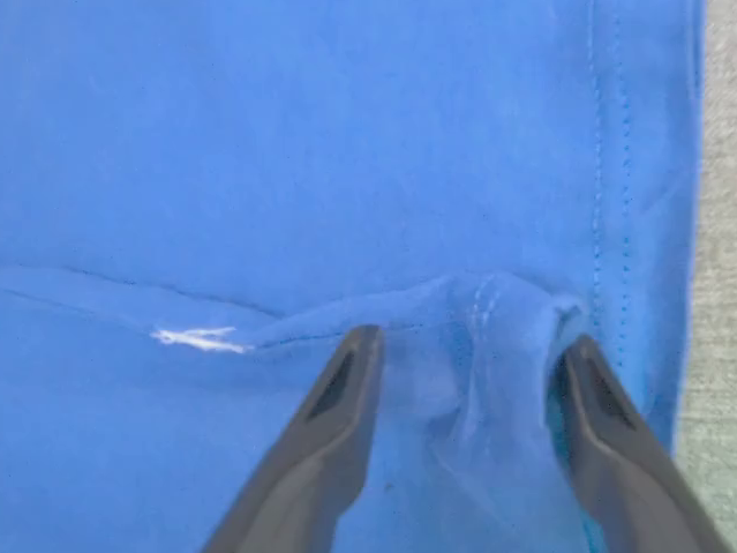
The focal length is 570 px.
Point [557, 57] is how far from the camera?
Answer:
around 10.8 cm
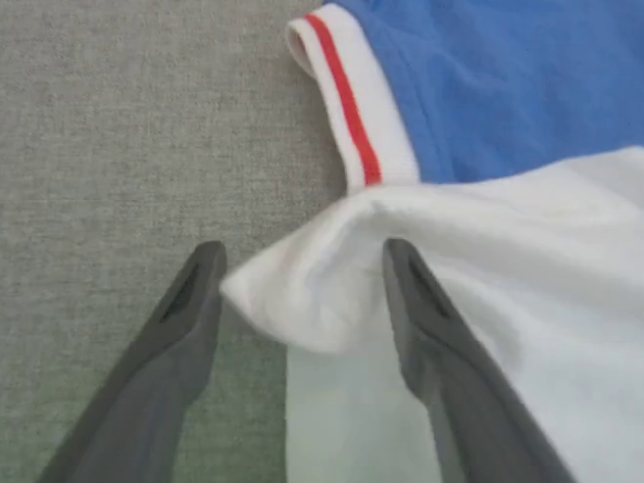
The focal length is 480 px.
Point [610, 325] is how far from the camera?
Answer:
around 12.4 cm
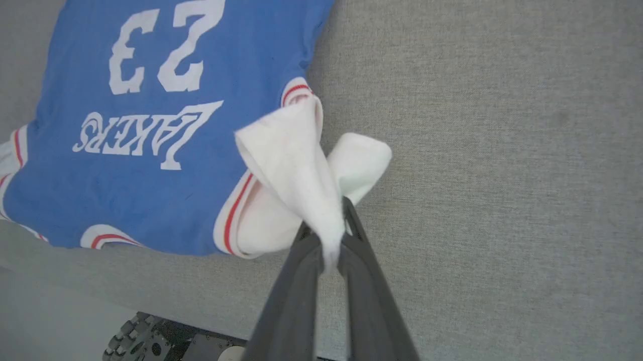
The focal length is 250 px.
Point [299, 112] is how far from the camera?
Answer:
around 10.4 cm
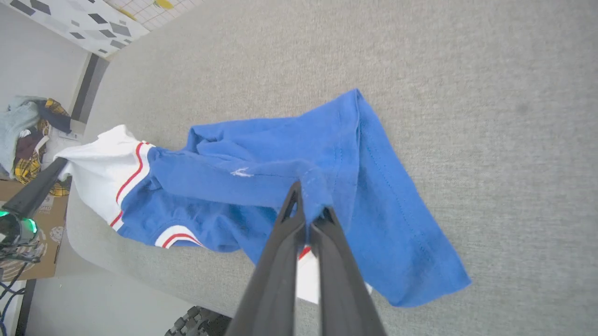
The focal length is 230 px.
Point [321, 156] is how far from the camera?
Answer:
around 18.8 cm
